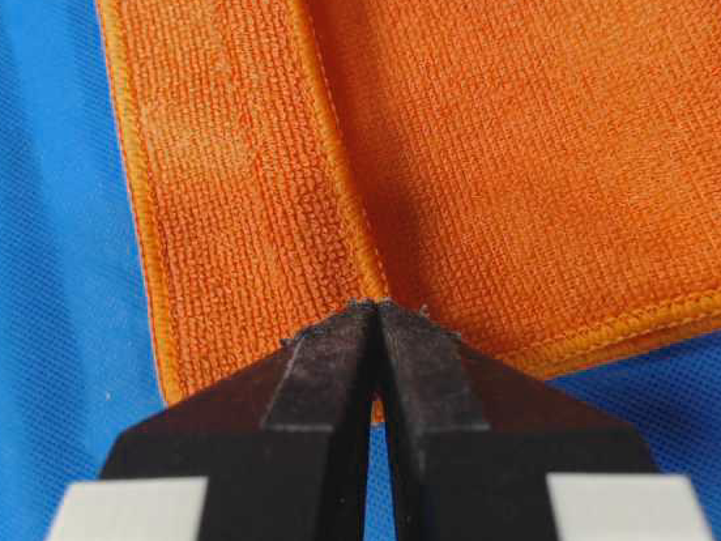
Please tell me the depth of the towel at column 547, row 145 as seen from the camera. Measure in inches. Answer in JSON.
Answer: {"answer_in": 7.2}
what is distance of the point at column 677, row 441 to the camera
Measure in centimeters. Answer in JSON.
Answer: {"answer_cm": 16.9}
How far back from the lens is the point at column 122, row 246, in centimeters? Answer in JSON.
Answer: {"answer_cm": 19.4}
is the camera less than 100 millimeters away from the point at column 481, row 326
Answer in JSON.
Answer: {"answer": false}
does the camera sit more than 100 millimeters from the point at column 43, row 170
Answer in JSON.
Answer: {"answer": true}
